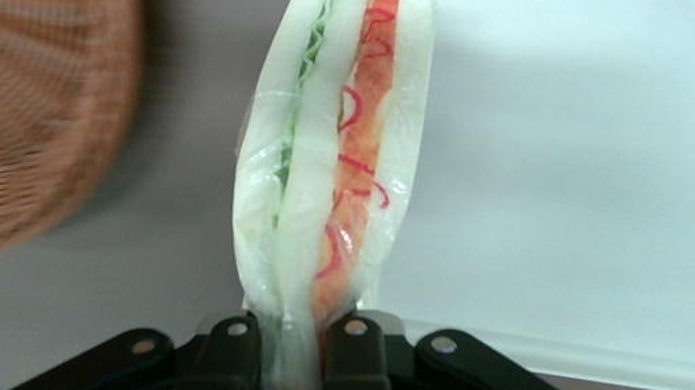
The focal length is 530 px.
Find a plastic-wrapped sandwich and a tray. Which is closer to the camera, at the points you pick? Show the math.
Plastic-wrapped sandwich: at (331, 142), depth ≈ 13.7 cm
Tray: at (595, 226), depth ≈ 33.0 cm
Depths: 13.7 < 33.0
Closer to the camera: plastic-wrapped sandwich
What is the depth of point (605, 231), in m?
0.331
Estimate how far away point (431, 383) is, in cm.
10.4
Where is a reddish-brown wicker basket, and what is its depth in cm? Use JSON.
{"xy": [26, 3], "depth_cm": 28.9}
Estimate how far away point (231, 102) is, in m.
0.315
